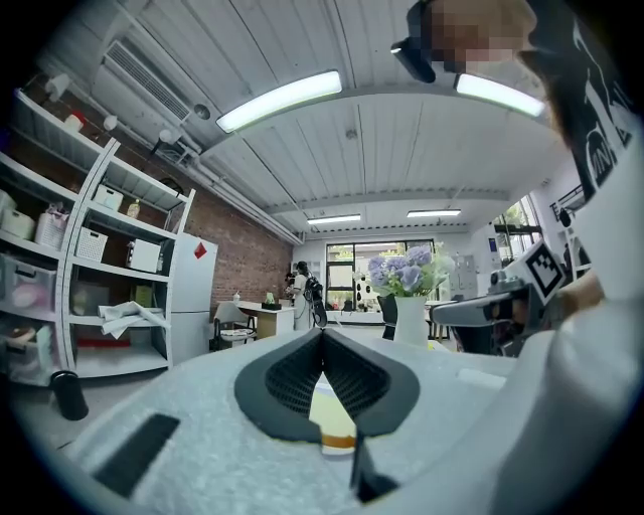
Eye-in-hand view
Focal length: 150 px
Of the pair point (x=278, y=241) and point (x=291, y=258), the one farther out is point (x=291, y=258).
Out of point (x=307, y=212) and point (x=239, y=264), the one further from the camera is point (x=307, y=212).
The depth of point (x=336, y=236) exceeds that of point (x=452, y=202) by 2.01 m.
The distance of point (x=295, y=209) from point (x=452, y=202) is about 3.61 m.
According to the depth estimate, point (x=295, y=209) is 3.30 m from the camera.
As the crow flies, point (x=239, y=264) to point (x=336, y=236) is 2.94 m.
